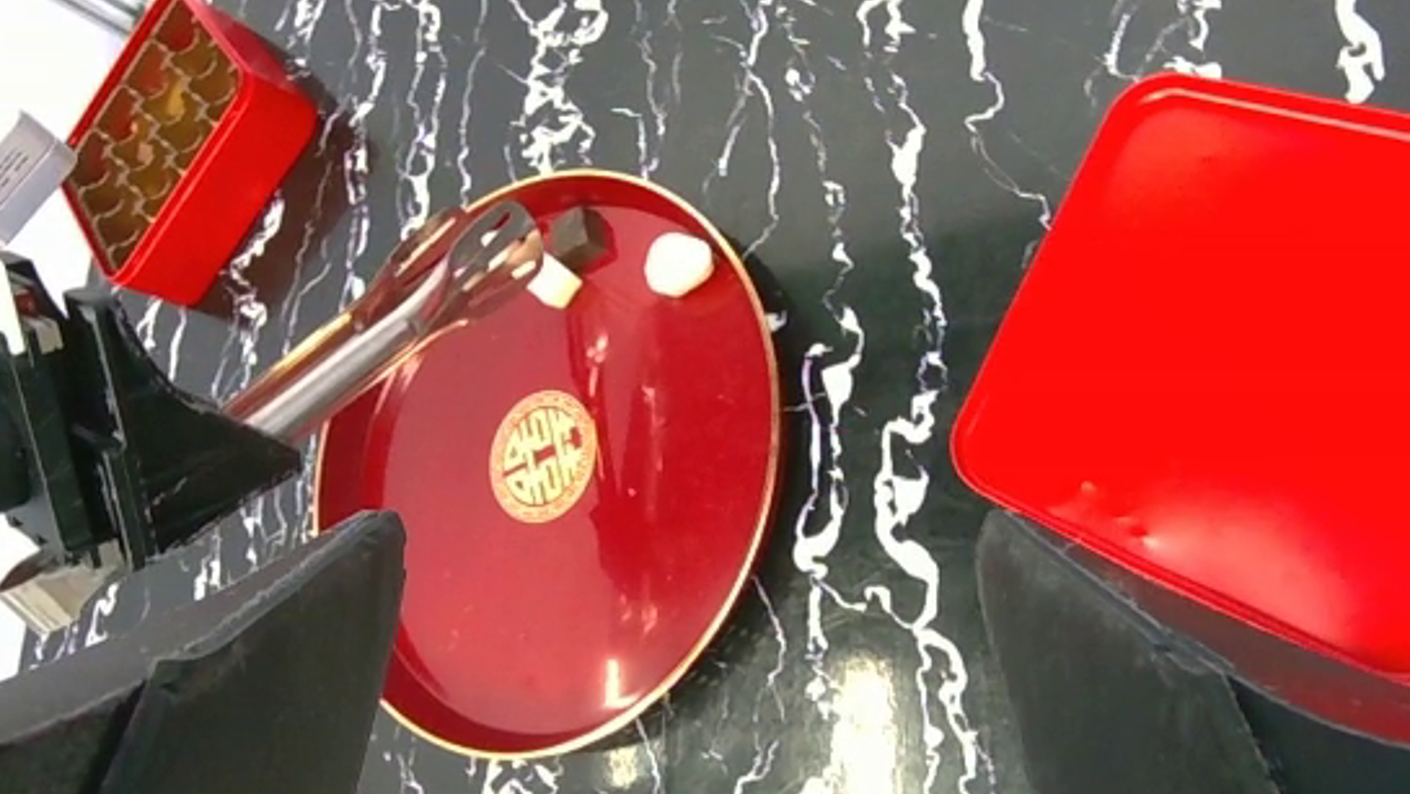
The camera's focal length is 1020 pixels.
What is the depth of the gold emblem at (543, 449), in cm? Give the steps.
Real span ≈ 6.9 cm
Endpoints: (543, 391), (543, 521)
Apparent span = 521 - 391 = 130 px
Depth = focal length · real span / apparent span = 1020 · 6.9 / 130 = 54.1 cm
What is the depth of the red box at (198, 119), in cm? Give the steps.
Real span ≈ 20.5 cm
Endpoints: (101, 271), (254, 34)
Apparent span = √((254 - 101)² + (271 - 34)²) = 282 px
Depth = focal length · real span / apparent span = 1020 · 20.5 / 282 = 74.1 cm
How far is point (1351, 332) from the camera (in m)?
0.356
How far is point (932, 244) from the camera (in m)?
0.451
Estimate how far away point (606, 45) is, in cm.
58.8
